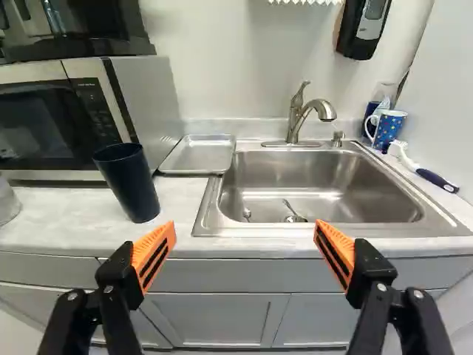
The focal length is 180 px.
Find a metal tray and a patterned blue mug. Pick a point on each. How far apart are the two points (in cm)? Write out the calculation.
Metal tray: at (199, 153), depth ≈ 71.5 cm
Patterned blue mug: at (388, 121), depth ≈ 66.0 cm
Difference in the image plane ≈ 73.4 cm
Depth difference = 71.5 − 66.0 = 5.5 cm
Total distance = √(difference in the image plane² + depth difference²) = √(73.4² + 5.5²) = 73.6 cm
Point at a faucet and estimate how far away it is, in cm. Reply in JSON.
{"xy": [299, 111], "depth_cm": 68.1}
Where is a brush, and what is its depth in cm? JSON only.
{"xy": [397, 148], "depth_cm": 66.6}
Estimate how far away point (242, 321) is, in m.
0.60
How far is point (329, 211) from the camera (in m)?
0.74
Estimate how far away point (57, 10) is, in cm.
39.3
